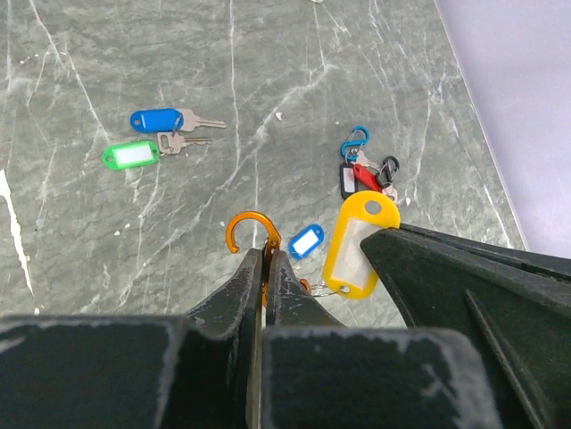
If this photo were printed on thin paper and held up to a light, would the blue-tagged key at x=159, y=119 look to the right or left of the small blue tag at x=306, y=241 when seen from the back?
right
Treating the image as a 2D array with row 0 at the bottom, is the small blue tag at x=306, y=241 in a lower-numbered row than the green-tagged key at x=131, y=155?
yes
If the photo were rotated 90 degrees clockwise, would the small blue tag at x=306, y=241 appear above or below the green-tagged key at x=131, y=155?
below
